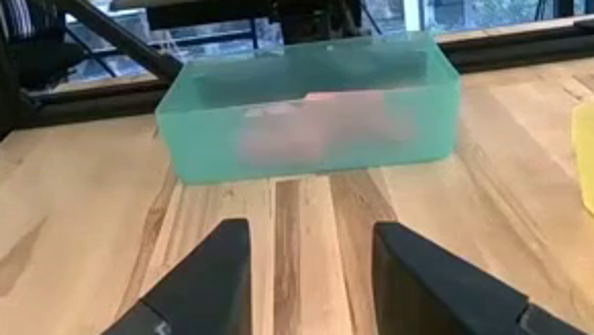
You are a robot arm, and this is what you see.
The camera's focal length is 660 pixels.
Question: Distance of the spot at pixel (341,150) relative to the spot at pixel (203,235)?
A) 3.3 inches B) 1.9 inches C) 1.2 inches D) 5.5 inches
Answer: D) 5.5 inches

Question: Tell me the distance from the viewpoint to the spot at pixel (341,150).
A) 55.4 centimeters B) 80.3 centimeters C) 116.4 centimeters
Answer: A) 55.4 centimeters

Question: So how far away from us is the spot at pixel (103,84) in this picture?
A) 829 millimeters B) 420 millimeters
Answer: A) 829 millimeters

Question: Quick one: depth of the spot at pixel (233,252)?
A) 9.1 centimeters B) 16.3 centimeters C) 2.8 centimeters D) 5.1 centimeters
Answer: A) 9.1 centimeters

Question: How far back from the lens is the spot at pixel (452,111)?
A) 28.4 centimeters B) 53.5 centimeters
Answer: B) 53.5 centimeters

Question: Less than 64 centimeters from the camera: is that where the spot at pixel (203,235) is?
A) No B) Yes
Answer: B) Yes

